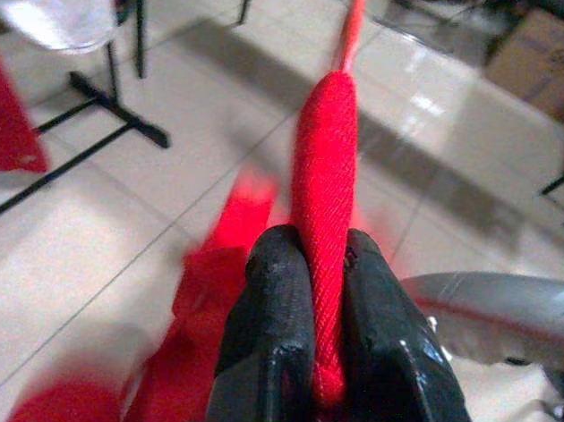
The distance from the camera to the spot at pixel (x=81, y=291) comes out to 79.9 cm.
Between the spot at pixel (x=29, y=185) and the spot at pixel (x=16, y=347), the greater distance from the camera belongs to the spot at pixel (x=29, y=185).
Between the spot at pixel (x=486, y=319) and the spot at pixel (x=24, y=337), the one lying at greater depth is the spot at pixel (x=24, y=337).
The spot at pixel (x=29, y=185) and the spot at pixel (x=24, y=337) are 35.7 cm apart.
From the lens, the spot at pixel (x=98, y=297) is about 80.0 cm away.
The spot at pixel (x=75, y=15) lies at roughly 68.6 cm from the camera.
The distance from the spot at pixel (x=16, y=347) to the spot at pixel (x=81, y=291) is 15.1 cm.
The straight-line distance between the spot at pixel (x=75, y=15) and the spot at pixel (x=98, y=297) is 57.8 cm.
